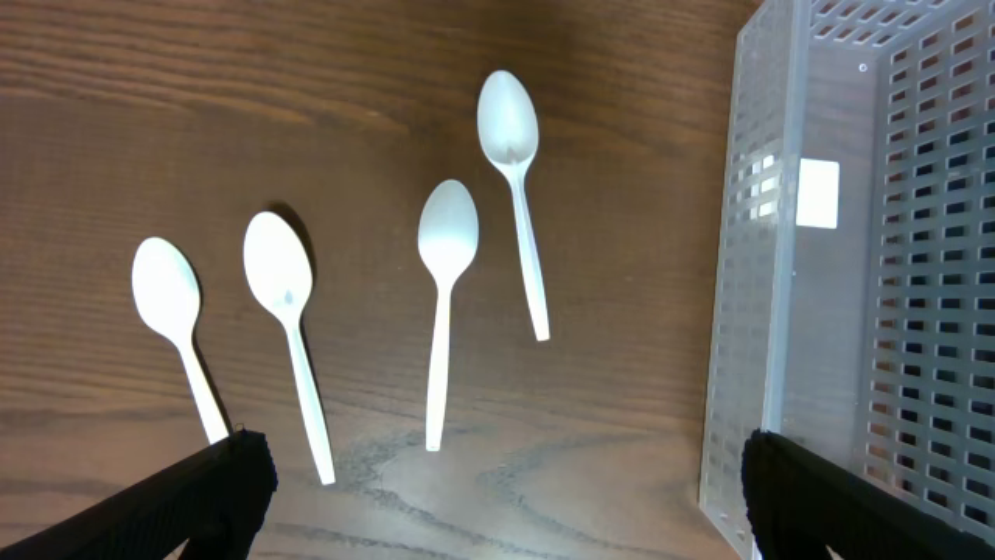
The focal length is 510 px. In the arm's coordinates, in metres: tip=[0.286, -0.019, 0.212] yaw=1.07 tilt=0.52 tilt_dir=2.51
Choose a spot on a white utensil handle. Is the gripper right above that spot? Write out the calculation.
White utensil handle: pixel (316, 428)
Where the gripper would land: (470, 356)
Offset right in the picture ≈ -0.094 m
Offset up in the picture ≈ -0.045 m
Picture right, in the arm's axes = (cos(yaw), sin(yaw)) = (cos(1.07), sin(1.07)) = (0.480, 0.877)
Picture up, in the arm's axes = (-sin(yaw), cos(yaw)) = (-0.877, 0.480)
Move = offset right × picture right + offset up × picture up = -0.094 × (0.480, 0.877) + (-0.045) × (-0.877, 0.480) = (-0.006, -0.104) m
Target = tip + move = (0.286, -0.019) + (-0.006, -0.104) = (0.280, -0.123) m
Length of the move = √((-0.006)² + (-0.104)²) = 0.104 m
Lined up (within 0.02 m)? 0.104 ≥ 0.02, so no
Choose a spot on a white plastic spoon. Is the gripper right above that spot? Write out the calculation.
White plastic spoon: pixel (446, 227)
Where the gripper would land: (470, 356)
Offset right in the picture ≈ -0.016 m
Offset up in the picture ≈ 0.080 m
Picture right, in the arm's axes = (cos(yaw), sin(yaw)) = (cos(1.07), sin(1.07)) = (0.480, 0.877)
Picture up, in the arm's axes = (-sin(yaw), cos(yaw)) = (-0.877, 0.480)
Move = offset right × picture right + offset up × picture up = -0.016 × (0.480, 0.877) + 0.080 × (-0.877, 0.480) = (-0.078, 0.024) m
Target = tip + move = (0.286, -0.019) + (-0.078, 0.024) = (0.208, 0.005) m
Length of the move = √((-0.078)² + 0.024²) = 0.082 m
Lined up (within 0.02 m)? 0.082 ≥ 0.02, so no
